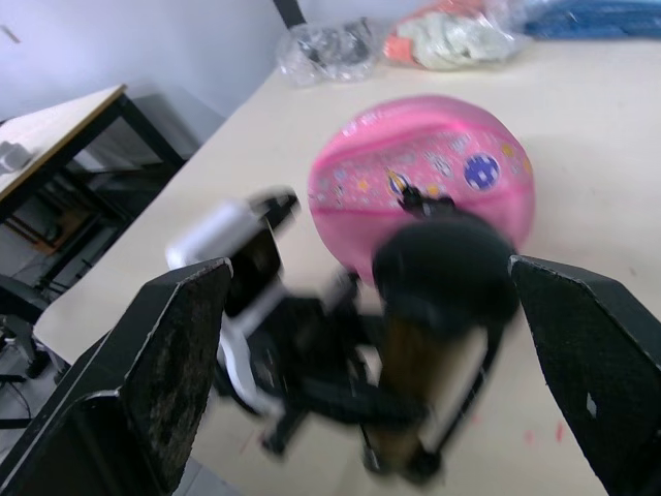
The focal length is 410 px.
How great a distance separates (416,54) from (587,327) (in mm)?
612

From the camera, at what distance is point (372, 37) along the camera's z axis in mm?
703

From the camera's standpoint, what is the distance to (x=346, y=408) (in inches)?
6.72

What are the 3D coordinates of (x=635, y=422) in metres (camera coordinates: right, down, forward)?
(0.047, 0.028, 0.062)

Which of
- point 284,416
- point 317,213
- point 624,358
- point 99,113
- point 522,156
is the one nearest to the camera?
point 624,358

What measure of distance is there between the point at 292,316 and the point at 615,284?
0.16 meters

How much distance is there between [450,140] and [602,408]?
9.30 inches

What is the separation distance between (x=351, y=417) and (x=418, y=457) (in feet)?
0.20

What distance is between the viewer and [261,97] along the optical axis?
2.805 feet

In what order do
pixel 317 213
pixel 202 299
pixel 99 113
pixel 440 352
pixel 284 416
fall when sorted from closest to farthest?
pixel 202 299 → pixel 440 352 → pixel 284 416 → pixel 317 213 → pixel 99 113

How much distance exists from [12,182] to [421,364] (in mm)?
1358

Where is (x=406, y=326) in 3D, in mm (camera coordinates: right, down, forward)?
(27, 30, 147)

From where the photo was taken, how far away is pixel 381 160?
313 millimetres

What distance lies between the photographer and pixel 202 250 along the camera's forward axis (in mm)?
192

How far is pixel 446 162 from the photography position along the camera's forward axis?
0.955 ft

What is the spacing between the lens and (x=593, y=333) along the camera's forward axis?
0.07 m

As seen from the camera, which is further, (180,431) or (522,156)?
(522,156)

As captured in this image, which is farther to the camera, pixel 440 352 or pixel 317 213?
pixel 317 213

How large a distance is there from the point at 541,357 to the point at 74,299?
745 mm

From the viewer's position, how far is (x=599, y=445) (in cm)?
7.1

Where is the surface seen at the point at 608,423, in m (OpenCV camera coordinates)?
(0.047, 0.030, 0.068)

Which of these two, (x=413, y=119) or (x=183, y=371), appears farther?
(x=413, y=119)

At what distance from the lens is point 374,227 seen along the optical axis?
317 mm
